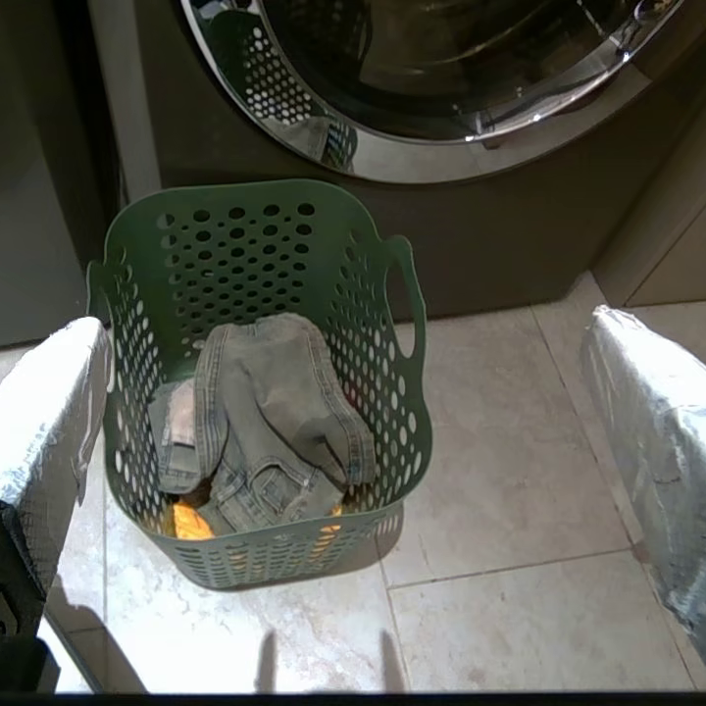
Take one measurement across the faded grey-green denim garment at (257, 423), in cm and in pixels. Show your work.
Real span ≈ 18.1 cm
Endpoints: (195, 435), (352, 406)
Span in the image = √((352 - 195)² + (435 - 406)²) = 160 px
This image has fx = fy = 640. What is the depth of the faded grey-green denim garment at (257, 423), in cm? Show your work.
Depth = focal length × real span / span in the image = 640 × 18.1 / 160 = 72.4 cm
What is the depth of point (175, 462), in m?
0.731
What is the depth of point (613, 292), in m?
1.057
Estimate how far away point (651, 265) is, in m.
0.967
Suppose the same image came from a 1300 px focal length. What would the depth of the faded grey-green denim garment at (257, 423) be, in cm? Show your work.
Depth = focal length × real span / span in the image = 1300 × 18.1 / 160 = 147.1 cm
